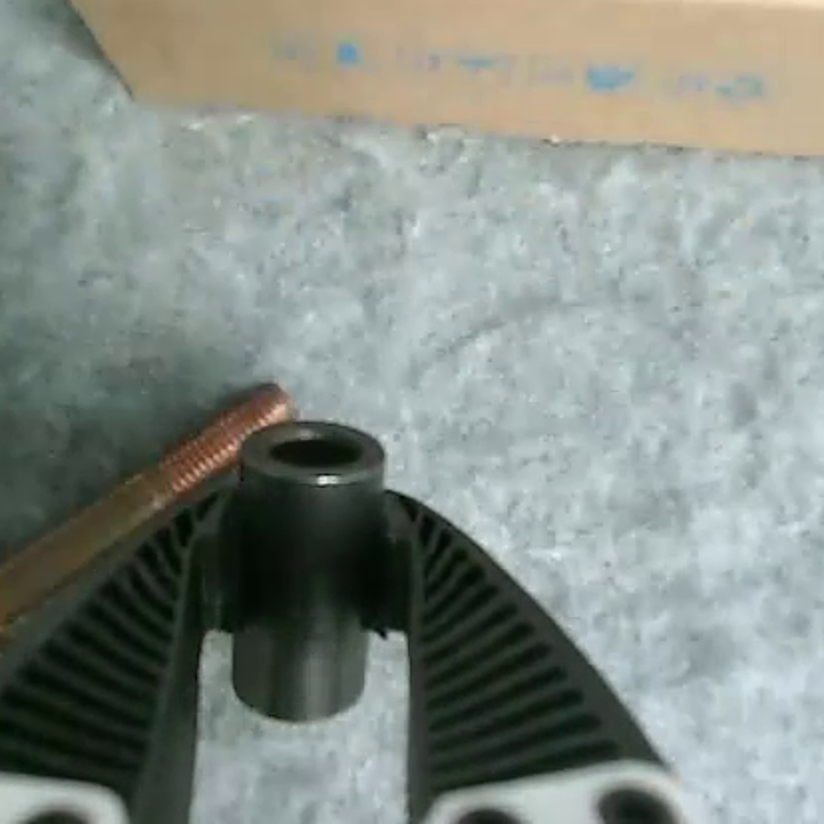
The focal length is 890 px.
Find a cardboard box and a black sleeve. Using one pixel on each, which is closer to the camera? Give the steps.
Cardboard box: pixel (492, 40), depth ~ 14.5 cm
Black sleeve: pixel (307, 556), depth ~ 11.4 cm
Comparison: 11.4 < 14.5
Answer: black sleeve
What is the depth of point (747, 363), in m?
0.166
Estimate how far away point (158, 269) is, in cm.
17.6
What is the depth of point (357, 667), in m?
0.122
